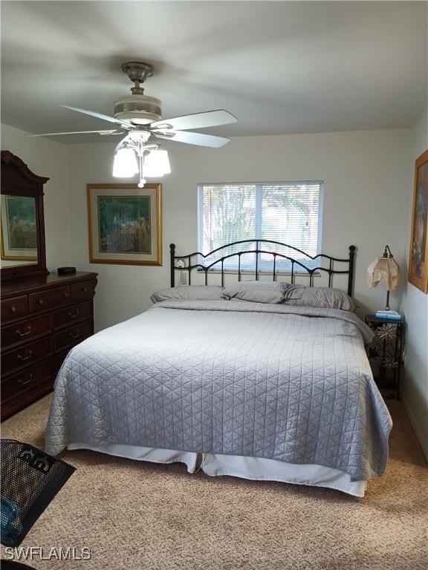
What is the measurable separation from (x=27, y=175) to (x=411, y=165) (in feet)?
11.6

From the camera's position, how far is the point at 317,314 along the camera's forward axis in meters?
3.52

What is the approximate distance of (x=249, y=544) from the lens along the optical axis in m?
2.02

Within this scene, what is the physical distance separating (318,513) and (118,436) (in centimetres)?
123

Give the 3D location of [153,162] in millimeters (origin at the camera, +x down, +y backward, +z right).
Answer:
(-778, -2697, -383)

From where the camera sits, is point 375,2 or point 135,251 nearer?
point 375,2

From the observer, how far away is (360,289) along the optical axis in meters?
4.12

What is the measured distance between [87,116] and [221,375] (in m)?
2.38

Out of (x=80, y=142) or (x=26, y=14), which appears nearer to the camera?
(x=26, y=14)

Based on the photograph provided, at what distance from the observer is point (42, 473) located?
4.21 feet

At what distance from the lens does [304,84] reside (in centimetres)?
263

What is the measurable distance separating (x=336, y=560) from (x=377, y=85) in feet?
8.65

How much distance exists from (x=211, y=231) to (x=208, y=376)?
7.56 feet

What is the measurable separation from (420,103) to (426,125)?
0.63ft

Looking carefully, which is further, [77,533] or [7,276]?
[7,276]

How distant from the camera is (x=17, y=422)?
3.25m

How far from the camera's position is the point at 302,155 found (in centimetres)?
413

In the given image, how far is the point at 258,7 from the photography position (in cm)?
172

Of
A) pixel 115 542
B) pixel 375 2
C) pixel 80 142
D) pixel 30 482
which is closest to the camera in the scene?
pixel 30 482

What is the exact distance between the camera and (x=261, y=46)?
2.08 metres

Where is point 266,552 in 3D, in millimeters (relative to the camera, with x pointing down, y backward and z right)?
(1236, -1968, 242)

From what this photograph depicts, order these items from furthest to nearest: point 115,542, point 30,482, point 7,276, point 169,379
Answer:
point 7,276, point 169,379, point 115,542, point 30,482

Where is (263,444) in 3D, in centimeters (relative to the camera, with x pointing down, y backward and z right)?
(90, -242, 28)
